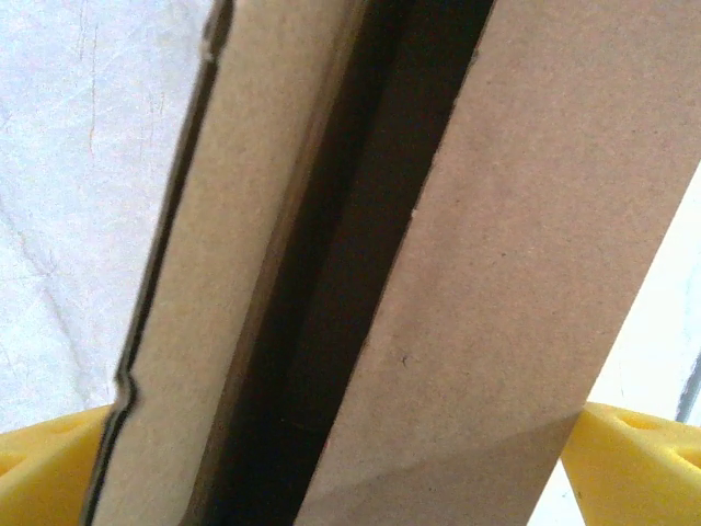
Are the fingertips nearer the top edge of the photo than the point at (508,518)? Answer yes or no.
Yes.
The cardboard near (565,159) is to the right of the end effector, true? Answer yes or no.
Yes.
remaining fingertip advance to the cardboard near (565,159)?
Approximately 1.0 centimetres.
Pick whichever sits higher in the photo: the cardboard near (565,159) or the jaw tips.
The cardboard near (565,159).
